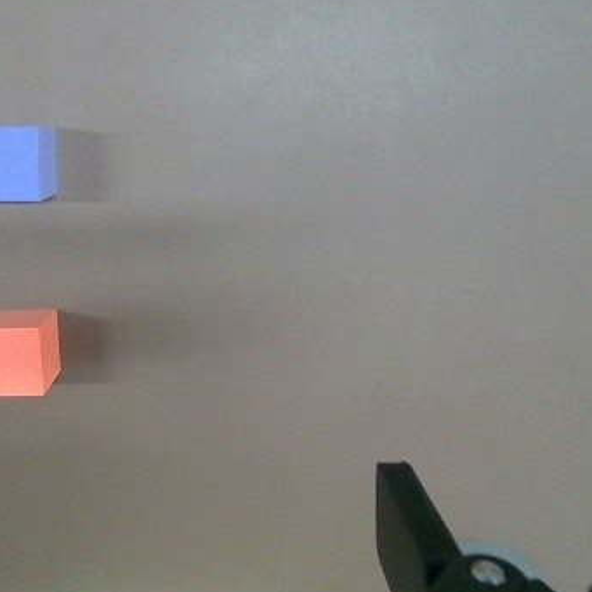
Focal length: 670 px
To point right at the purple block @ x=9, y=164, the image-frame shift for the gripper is up.
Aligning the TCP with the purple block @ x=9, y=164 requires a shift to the left.
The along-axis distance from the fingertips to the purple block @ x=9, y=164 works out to 384 mm.
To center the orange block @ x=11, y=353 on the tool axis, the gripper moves 164 mm left and 88 mm down.
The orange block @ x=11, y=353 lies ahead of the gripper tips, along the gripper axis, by 394 mm.
